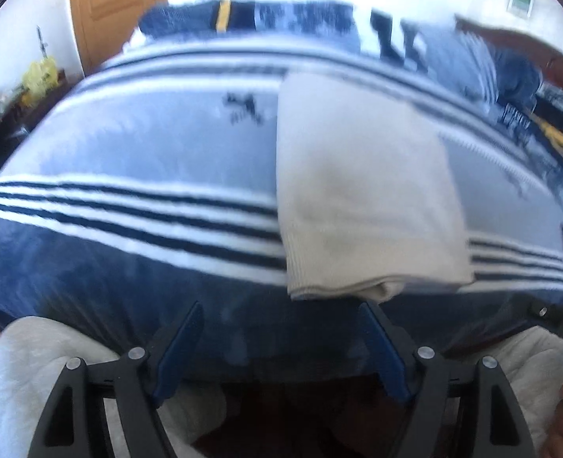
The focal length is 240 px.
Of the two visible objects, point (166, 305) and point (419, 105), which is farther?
point (419, 105)

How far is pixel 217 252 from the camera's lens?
205mm

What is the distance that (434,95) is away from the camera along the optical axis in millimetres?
535

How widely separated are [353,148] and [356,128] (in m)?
0.04

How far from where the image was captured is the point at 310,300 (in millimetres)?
191

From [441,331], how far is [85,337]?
1.125ft

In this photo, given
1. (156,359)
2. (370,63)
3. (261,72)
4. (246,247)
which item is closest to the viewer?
(156,359)

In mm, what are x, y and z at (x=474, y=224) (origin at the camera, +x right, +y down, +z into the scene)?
(280, -10, 268)

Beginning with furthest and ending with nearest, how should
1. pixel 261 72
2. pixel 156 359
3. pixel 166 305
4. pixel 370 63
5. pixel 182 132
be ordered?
pixel 370 63, pixel 261 72, pixel 182 132, pixel 166 305, pixel 156 359

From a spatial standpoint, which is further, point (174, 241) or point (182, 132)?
point (182, 132)

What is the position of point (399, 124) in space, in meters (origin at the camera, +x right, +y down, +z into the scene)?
(0.161, -0.144, 0.282)

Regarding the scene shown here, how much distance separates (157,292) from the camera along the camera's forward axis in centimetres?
17.8

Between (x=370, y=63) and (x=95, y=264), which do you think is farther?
(x=370, y=63)

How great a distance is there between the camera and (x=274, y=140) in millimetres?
292

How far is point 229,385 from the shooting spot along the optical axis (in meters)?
0.18

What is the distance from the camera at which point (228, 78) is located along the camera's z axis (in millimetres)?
407

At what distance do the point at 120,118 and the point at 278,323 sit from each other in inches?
15.87

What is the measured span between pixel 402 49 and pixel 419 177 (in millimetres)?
813

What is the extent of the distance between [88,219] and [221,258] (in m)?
0.17

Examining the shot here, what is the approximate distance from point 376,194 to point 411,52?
86.6cm

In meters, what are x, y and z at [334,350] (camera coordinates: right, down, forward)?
(0.046, 0.107, 0.190)

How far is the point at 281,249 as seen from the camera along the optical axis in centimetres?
21.2

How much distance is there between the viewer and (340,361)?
0.640 ft
